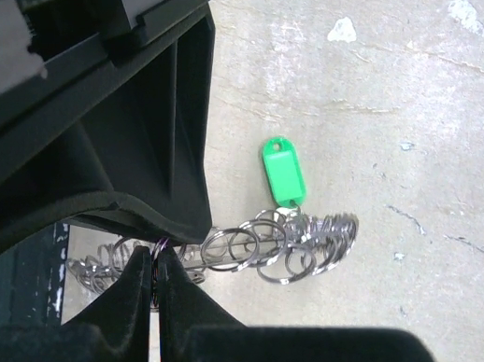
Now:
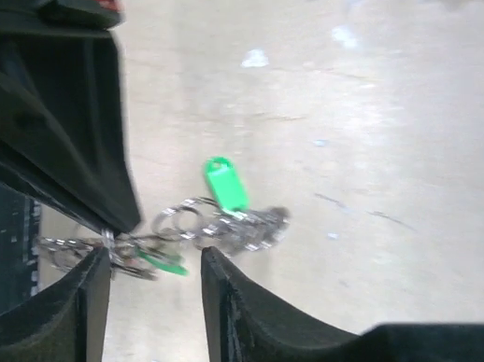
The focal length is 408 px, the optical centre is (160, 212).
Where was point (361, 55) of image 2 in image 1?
[481, 39]
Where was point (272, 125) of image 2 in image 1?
[351, 117]
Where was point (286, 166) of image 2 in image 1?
[359, 169]
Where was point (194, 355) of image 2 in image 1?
hidden
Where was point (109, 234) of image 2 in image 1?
moved
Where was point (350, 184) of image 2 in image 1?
[433, 200]
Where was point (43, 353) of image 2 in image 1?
on the gripper
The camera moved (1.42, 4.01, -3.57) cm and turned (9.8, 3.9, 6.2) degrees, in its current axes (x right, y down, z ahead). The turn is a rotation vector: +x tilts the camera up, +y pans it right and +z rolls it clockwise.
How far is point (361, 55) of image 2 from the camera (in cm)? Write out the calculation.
Same point in image 1: (481, 39)
Lens distortion: too large to triangulate
Estimated depth ≈ 31.0 cm
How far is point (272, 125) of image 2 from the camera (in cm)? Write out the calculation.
Same point in image 1: (351, 117)
Lens distortion: small
Corrected for the turn = (351, 117) rotated by (-9.8, -3.9, -6.2) degrees = (306, 173)
Disparity in y = 173 - 125 = 48 px
Pixels from centre = 173 - 212 = -39 px
Depth = (focal length · move down - pixels from centre · move ahead) / disparity = (408 · 4.01 - (-39) · (-3.57)) / 48 = (1636.08 - 139.23) / 48 = 1496.85 / 48 = 31.2 cm
